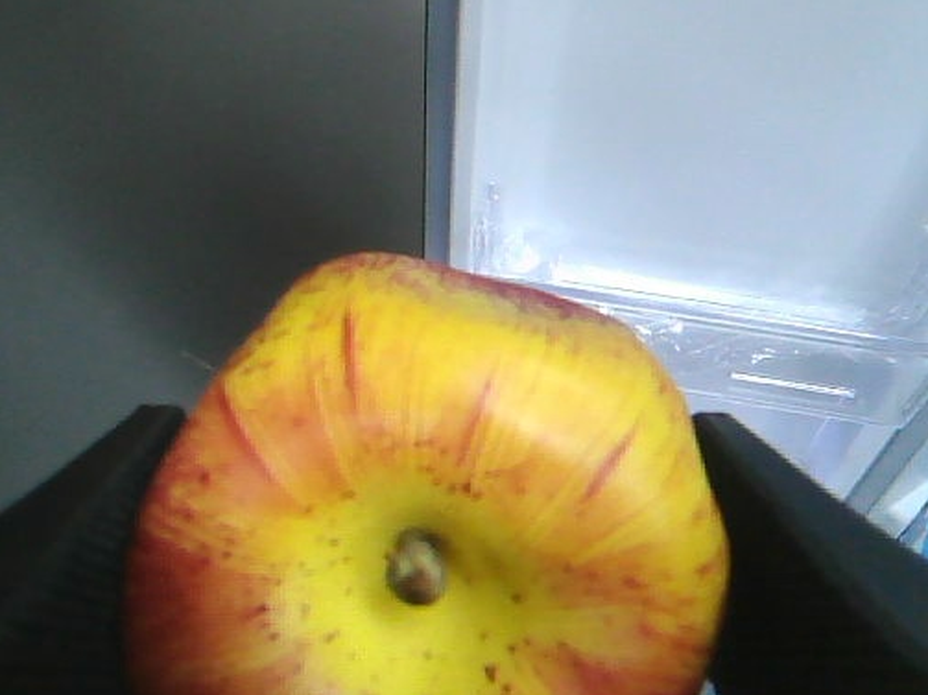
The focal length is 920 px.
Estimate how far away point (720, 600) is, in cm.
10.6
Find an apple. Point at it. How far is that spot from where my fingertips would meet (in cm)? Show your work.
Where the fingertips would meet: at (442, 475), depth ≈ 12.0 cm
Apple: at (430, 506), depth ≈ 9.5 cm
Ahead = object depth - fingertip depth = 9.5 - 12.0 = -2.5 cm
Right of the fingertips ≈ -0.1 cm
Down from the fingertips ≈ -0.3 cm
Total distance = sqrt(ahead^2 + right^2 + down^2) = sqrt((-2.5)^2 + (-0.1)^2 + (-0.3)^2) = 2.5 cm
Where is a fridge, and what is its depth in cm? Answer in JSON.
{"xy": [729, 63], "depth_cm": 50.9}
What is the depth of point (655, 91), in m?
0.53
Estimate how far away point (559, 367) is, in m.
0.10
